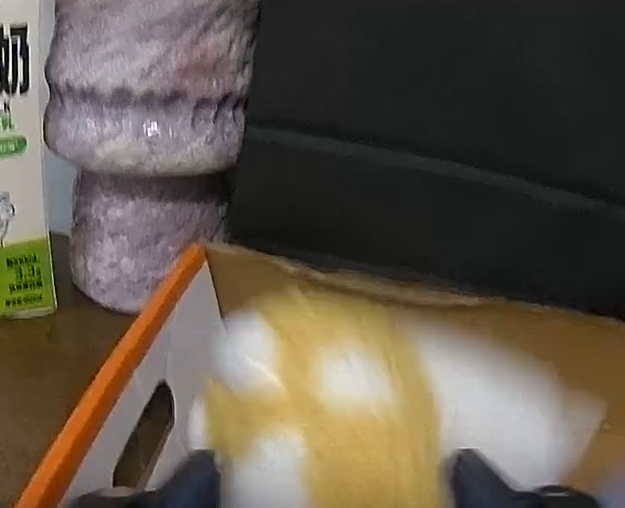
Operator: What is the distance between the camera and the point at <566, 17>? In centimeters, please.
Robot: 27.6 cm
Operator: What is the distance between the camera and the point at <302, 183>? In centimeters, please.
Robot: 33.3 cm
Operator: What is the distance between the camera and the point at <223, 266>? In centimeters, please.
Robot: 32.2 cm
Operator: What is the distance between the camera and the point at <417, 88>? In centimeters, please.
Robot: 30.5 cm
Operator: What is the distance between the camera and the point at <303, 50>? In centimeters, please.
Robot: 30.9 cm
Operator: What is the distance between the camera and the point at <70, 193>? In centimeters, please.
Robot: 39.1 cm
